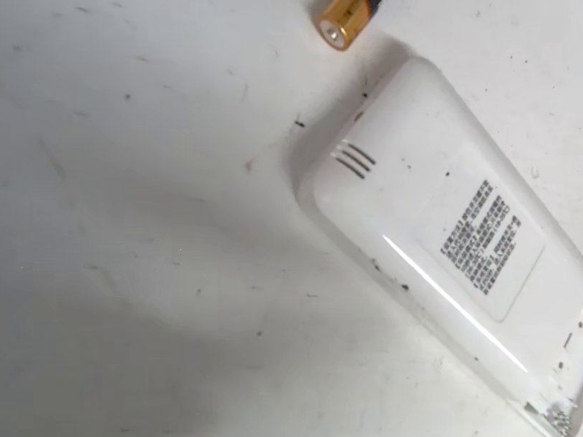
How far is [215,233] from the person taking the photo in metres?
0.127

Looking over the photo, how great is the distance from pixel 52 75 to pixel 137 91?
1.5 cm

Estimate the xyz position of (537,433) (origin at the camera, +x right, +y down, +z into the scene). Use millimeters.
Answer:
(87, 73, 154)

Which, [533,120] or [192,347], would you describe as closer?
[192,347]

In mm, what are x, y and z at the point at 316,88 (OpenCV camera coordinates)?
(8, -33, 138)

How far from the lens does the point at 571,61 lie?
0.558 ft

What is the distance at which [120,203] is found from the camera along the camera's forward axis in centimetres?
12.2

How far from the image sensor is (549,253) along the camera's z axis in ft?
0.456

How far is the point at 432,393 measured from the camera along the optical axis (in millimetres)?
143

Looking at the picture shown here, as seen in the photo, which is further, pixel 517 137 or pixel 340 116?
pixel 517 137

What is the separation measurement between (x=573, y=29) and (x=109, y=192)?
0.547 feet

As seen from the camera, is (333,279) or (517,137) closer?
(333,279)

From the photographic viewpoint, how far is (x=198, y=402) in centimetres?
12.4

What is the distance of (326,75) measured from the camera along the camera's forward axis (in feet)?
0.454

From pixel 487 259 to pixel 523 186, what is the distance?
0.089 ft

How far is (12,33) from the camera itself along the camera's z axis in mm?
119

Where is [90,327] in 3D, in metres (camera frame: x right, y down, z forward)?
(-0.039, 0.022, 0.119)

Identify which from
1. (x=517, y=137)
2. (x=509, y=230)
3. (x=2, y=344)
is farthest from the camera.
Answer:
(x=517, y=137)

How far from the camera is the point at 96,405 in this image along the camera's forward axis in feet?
0.388

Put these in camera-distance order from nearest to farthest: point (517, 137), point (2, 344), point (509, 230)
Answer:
point (2, 344) → point (509, 230) → point (517, 137)

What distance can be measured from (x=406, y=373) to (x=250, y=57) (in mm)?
91

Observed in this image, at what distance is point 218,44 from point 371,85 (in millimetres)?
41

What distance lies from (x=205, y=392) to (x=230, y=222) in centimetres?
3.8
